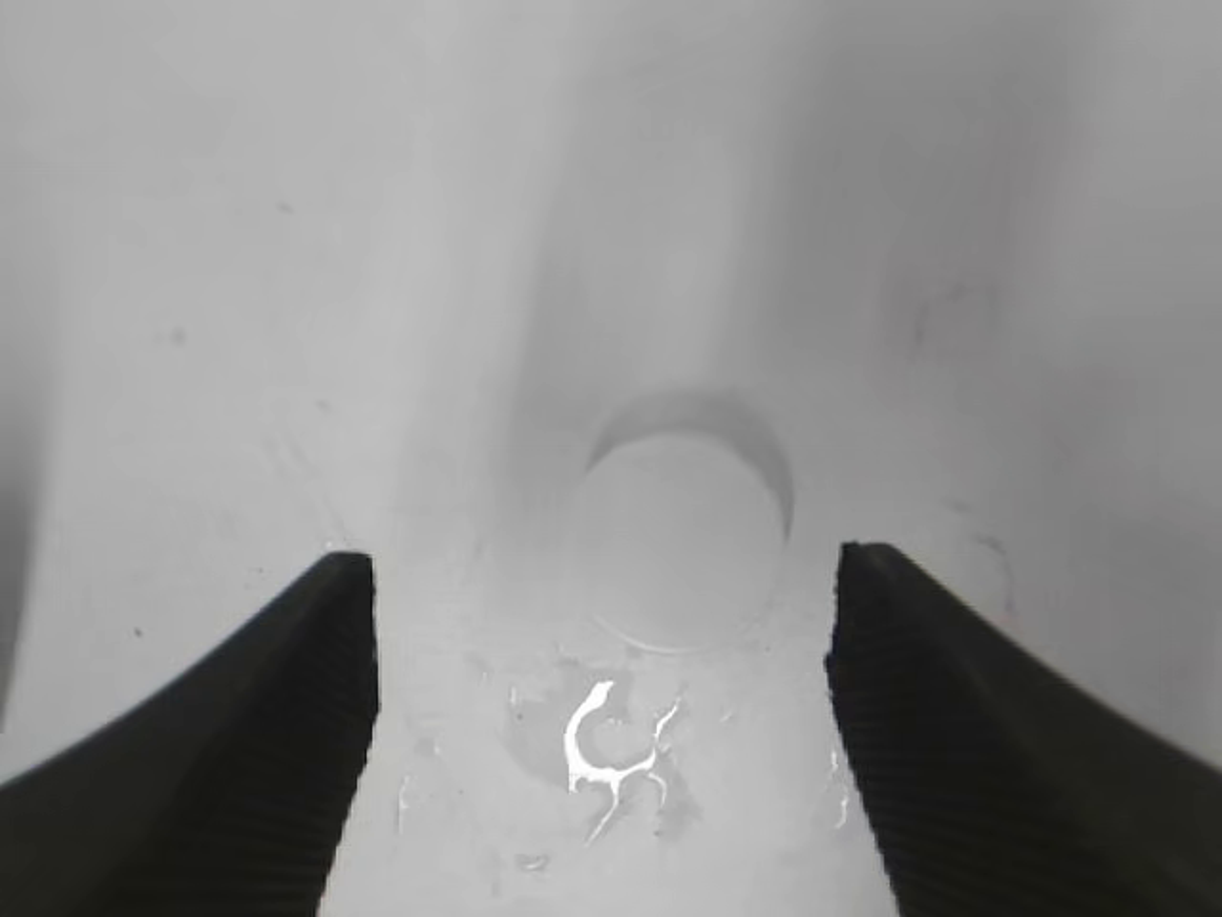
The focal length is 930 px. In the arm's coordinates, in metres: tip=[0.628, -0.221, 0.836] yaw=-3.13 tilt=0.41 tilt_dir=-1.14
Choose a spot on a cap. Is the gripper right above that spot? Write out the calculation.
Cap: pixel (682, 541)
Spot straight below the gripper: (650, 548)
Gap right in the picture ≈ 0.006 m
Gap up in the picture ≈ 0.001 m
Picture right, in the arm's axes = (cos(yaw), sin(yaw)) = (cos(-3.13), sin(-3.13)) = (-1.000, -0.012)
Picture up, in the arm's axes = (-sin(yaw), cos(yaw)) = (0.012, -1.000)
Move = gap right × picture right + gap up × picture up = 0.006 × (-1.000, -0.012) + 0.001 × (0.012, -1.000) = (-0.006, -0.001) m
Target = tip + move = (0.628, -0.221) + (-0.006, -0.001) = (0.622, -0.222) m
Length of the move = √((-0.006)² + (-0.001)²) = 0.006 m
Lined up (within 0.02 m)? 0.006 < 0.02, so yes
